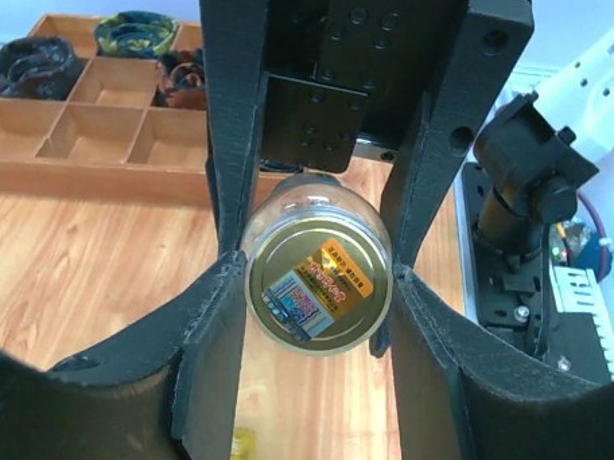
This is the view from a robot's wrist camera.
Euclidean the surface at (299, 366)–the surface at (89, 132): 338mm
sensor-to-surface at (108, 62) distance: 594mm
distance camera to the surface at (529, 207): 416mm
viewer distance to the surface at (446, 132): 169mm
viewer distance to the surface at (432, 65): 177mm
closer one (the surface at (89, 132), the surface at (299, 366)): the surface at (299, 366)
depth to the surface at (63, 211): 515mm
